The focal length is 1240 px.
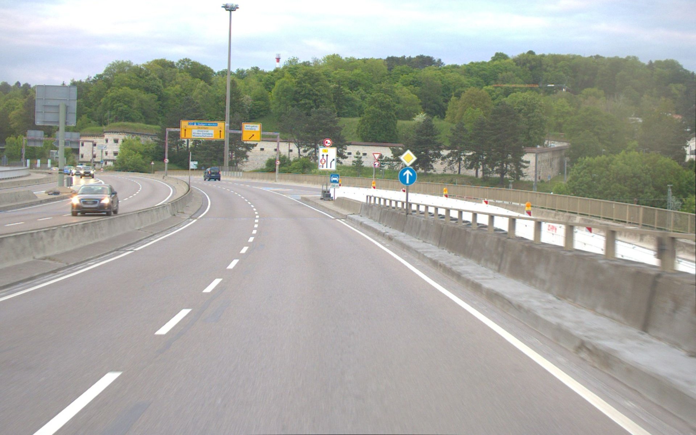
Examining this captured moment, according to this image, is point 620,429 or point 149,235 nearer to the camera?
point 620,429

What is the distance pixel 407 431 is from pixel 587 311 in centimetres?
684

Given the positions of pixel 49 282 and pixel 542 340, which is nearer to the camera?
pixel 542 340

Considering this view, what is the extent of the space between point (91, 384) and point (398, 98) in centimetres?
3065

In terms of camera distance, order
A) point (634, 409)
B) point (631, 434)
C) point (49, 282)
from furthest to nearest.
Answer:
point (49, 282) > point (634, 409) > point (631, 434)

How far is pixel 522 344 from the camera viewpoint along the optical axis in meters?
12.7

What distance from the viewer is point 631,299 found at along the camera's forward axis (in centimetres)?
1313

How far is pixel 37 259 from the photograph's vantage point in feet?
80.8

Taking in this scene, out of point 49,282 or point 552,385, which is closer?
point 552,385

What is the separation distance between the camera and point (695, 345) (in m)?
10.7

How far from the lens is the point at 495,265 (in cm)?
2289

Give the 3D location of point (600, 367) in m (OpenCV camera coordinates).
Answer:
(2.28, 1.38, 11.13)

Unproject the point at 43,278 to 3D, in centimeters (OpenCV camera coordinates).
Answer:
(-535, 115, 2198)

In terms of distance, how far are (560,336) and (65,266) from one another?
1324 centimetres

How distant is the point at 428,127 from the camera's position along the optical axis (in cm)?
3997

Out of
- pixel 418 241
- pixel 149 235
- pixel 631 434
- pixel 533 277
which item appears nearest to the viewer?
pixel 631 434

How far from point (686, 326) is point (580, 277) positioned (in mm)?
4708

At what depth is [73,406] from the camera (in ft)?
29.5

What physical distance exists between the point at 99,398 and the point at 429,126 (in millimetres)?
31295

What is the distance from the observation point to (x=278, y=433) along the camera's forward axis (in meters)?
7.94

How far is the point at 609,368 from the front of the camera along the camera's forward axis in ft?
36.2

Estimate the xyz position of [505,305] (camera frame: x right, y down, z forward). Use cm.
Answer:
(220, 127, 1710)

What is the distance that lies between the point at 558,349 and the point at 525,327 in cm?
198
